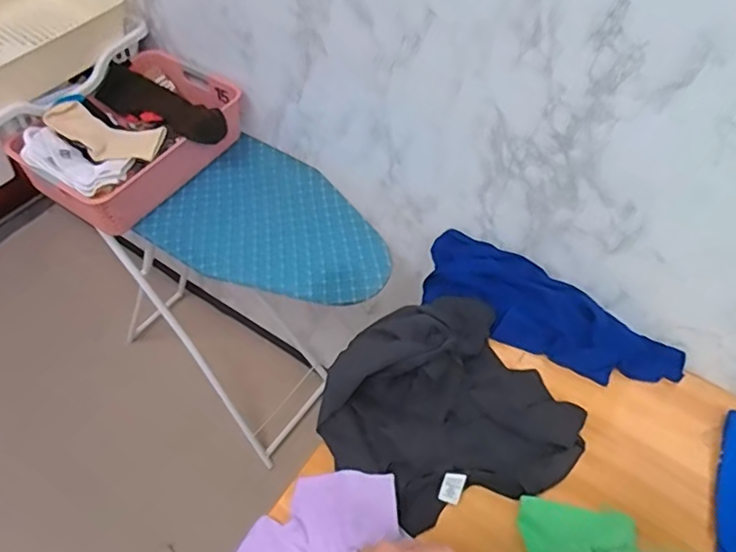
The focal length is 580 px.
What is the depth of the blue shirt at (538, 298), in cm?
87.7
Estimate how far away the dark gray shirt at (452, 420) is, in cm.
78.7
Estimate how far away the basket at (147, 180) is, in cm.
102.5
